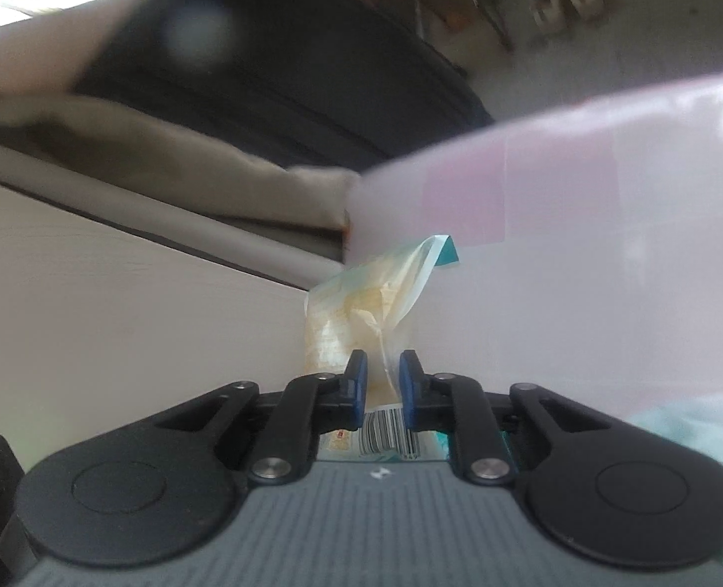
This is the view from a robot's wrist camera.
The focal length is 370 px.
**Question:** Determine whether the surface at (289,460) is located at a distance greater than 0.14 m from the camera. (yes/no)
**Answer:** no

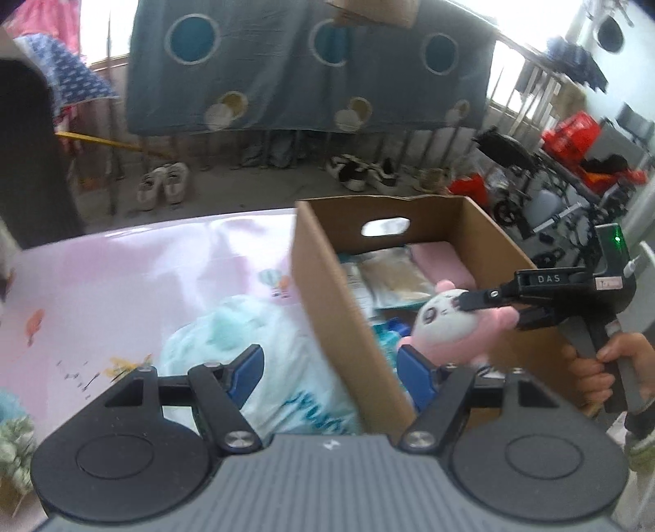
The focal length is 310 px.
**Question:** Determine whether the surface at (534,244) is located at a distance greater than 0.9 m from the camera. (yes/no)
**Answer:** yes

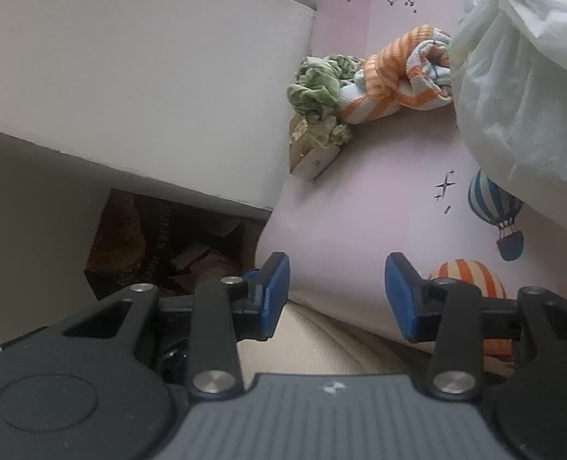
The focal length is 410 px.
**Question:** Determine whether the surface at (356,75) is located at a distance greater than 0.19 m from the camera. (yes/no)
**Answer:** yes

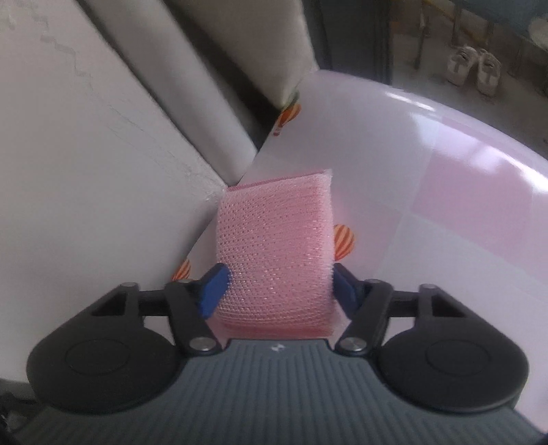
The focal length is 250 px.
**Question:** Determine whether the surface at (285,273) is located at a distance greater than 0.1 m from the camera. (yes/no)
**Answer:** yes

